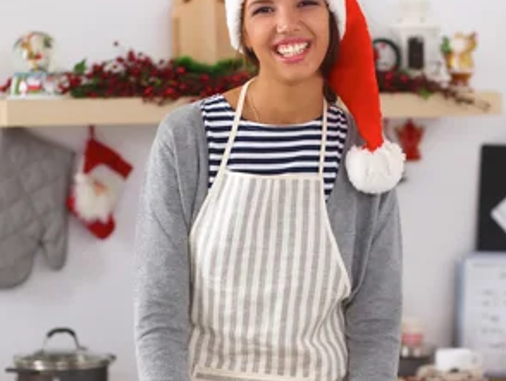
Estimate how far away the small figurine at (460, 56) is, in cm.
408.6
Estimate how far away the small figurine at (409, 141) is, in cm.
418.0
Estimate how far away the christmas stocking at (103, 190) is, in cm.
388.9
